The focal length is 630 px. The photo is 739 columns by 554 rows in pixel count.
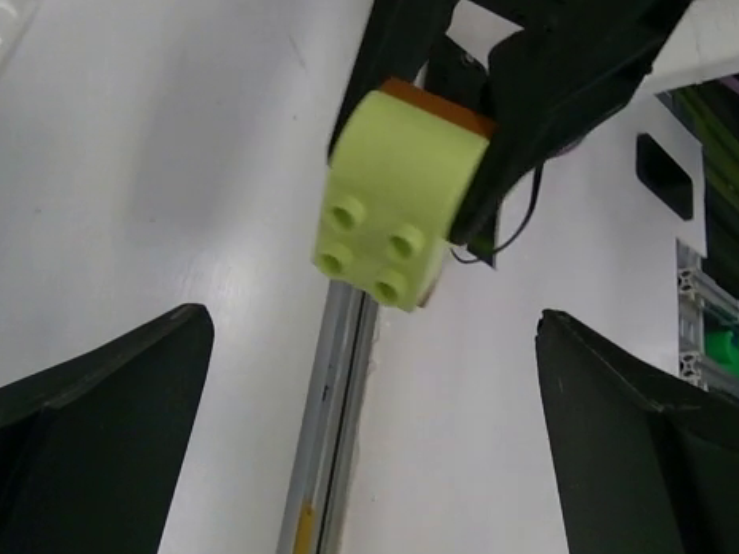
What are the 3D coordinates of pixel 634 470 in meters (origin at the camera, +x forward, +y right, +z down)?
(0.089, 0.038, 0.028)

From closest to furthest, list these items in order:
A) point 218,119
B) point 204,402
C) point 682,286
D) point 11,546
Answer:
1. point 11,546
2. point 204,402
3. point 218,119
4. point 682,286

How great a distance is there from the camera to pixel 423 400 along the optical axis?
0.50 metres

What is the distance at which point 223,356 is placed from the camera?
399 millimetres

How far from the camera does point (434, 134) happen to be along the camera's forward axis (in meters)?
0.15

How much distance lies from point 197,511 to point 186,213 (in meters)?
0.18

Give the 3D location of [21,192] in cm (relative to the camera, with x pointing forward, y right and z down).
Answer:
(33.8, -18.7, -4.5)

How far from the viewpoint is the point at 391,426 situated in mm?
471

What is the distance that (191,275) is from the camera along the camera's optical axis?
39.4 centimetres

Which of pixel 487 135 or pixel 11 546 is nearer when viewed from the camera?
pixel 11 546

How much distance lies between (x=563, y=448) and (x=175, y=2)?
1.324 ft

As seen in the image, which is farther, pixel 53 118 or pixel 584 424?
pixel 53 118

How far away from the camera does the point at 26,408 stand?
86 millimetres

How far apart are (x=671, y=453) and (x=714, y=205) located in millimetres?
3752

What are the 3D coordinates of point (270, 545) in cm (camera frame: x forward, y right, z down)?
(39.9, -6.2, 16.8)

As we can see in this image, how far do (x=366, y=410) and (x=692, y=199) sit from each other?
27.19 inches

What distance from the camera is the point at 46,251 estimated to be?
1.124ft

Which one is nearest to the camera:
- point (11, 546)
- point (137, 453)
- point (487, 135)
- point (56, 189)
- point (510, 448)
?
point (11, 546)

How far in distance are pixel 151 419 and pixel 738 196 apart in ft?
13.60

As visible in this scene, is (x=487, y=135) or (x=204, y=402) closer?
(x=487, y=135)

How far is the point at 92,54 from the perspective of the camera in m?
0.38

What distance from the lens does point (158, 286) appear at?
14.92 inches

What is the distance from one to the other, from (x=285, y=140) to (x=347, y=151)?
32.0 centimetres
